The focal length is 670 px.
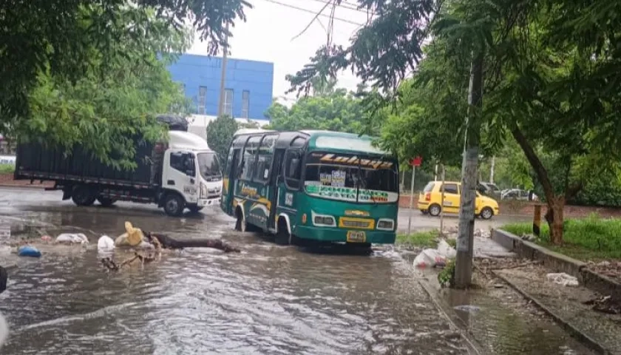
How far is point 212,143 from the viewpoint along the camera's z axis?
42.6m

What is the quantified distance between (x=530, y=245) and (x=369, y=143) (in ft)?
15.3

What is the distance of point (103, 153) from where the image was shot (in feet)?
62.7

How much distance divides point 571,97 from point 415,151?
10506mm

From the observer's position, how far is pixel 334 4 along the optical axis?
327 inches

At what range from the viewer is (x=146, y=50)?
12.8 m

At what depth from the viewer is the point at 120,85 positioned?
20172mm

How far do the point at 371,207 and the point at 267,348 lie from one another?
9227 millimetres

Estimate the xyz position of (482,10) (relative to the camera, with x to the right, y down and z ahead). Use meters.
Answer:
(1.67, -1.62, 6.55)

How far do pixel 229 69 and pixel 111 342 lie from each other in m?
49.6

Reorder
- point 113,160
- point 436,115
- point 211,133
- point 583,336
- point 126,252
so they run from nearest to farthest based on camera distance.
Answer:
point 583,336 < point 436,115 < point 126,252 < point 113,160 < point 211,133

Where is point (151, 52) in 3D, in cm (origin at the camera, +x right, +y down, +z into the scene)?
(-349, -273, 1480)

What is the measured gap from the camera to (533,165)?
16641 millimetres

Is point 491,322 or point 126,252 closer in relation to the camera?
point 491,322

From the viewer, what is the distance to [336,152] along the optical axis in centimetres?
1647

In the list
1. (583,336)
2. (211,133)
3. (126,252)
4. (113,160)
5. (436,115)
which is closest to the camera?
(583,336)

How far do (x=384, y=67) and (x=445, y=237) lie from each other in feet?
45.7

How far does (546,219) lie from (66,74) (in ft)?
41.9

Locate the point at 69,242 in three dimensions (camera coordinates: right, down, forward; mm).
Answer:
(-5585, 1501, 15664)

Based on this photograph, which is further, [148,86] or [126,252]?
[148,86]

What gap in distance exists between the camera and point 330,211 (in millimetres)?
16219

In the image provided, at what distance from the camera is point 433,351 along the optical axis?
7887mm

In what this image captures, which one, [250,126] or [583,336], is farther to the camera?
[250,126]
